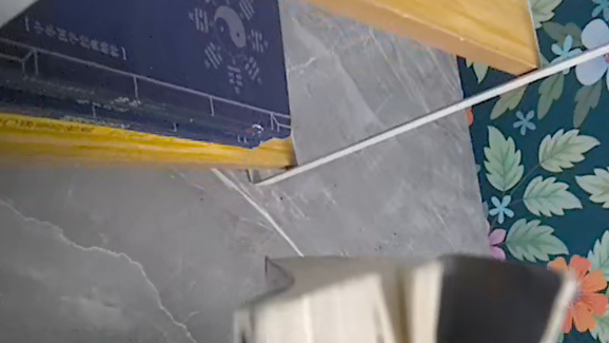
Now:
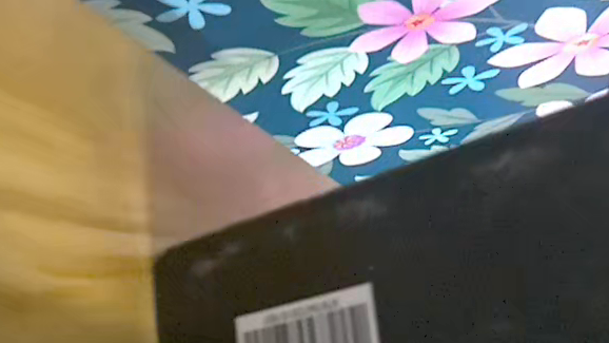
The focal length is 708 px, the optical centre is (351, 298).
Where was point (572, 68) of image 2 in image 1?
out of view
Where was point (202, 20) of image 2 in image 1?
out of view
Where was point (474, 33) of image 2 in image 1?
out of view
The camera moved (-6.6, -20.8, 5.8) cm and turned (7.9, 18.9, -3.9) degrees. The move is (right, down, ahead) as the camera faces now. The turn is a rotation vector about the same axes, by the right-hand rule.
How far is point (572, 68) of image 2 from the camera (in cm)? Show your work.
Same point in image 1: out of view, so can't triangulate
Depth ≈ 44.7 cm
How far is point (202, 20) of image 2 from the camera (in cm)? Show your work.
Same point in image 1: out of view, so can't triangulate
Depth ≈ 32.4 cm
